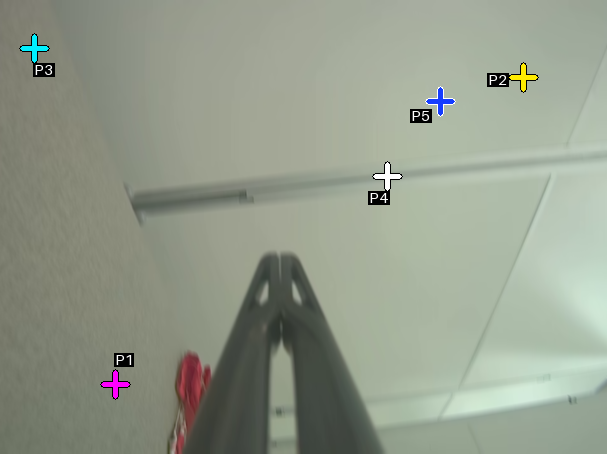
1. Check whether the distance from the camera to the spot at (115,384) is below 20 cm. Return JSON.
{"value": false}
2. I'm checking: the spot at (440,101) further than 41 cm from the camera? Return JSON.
{"value": true}
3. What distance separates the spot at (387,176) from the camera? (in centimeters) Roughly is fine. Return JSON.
{"value_cm": 65}
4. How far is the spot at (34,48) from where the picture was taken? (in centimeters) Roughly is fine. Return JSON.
{"value_cm": 21}
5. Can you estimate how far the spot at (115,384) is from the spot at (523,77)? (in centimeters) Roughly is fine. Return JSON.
{"value_cm": 74}
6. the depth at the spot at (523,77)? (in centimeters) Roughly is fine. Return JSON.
{"value_cm": 55}
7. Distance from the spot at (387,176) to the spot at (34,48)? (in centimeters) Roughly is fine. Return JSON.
{"value_cm": 58}
